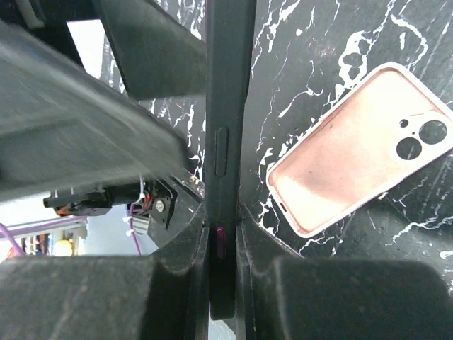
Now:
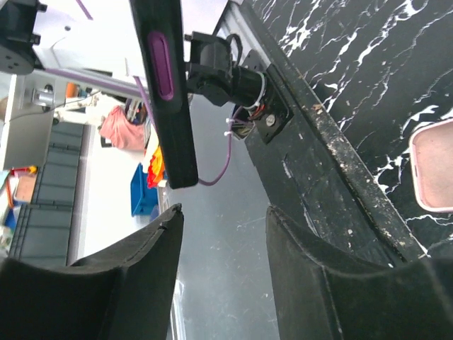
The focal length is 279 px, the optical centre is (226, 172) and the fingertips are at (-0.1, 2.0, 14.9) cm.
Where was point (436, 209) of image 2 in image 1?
[312, 233]
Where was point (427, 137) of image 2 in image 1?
[277, 175]
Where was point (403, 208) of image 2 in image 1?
[292, 242]
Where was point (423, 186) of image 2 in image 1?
[295, 217]
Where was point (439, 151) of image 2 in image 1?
[291, 182]
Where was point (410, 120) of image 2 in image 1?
[261, 166]
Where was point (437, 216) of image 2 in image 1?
[316, 238]
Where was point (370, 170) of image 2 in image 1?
[254, 218]
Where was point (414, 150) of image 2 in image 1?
[274, 190]
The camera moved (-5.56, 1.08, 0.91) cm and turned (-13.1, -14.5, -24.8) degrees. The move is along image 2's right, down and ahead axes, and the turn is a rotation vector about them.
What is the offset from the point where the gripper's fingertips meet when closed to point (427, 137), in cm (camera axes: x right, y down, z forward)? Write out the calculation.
Same point in image 1: (277, 175)
Lens distortion: small
Corrected for the turn = (277, 175) rotated by (13.1, 14.5, 24.8) degrees = (362, 149)
Disparity in x = 362 - 427 = -65 px
Pixels from centre = 362 - 226 = 136 px
Depth = (focal length × move right - pixels from centre × move ahead) / disparity = (279 × (-5.56) - 136 × 0.91) / (-65) = (-1551.24 - 123.76) / (-65) = -1675 / (-65) = 25.8 cm
Right of the camera ≈ 18.9 cm
Down from the camera ≈ -3.4 cm
From the fingertips = (right, down, depth) - fingertips = (18.9, -3.4, 25.8) - (-0.1, 2.0, 14.9) = (19.0, -5.4, 10.9) cm
Between the fingers? no
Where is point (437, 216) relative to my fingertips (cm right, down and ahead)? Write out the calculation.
Same point in image 1: (316, 238)
Lens distortion: small
Corrected for the turn = (316, 238) rotated by (13.1, 14.5, 24.8) degrees = (368, 227)
Disparity in x = 368 - 437 = -69 px
Pixels from centre = 368 - 226 = 142 px
Depth = (focal length × move right - pixels from centre × move ahead) / disparity = (279 × (-5.56) - 142 × 0.91) / (-69) = (-1551.24 - 129.22) / (-69) = -1680.46 / (-69) = 24.4 cm
Right of the camera ≈ 18.8 cm
Down from the camera ≈ 3.9 cm
From the fingertips = (right, down, depth) - fingertips = (18.8, 3.9, 24.4) - (-0.1, 2.0, 14.9) = (18.9, 1.9, 9.5) cm
Between the fingers? no
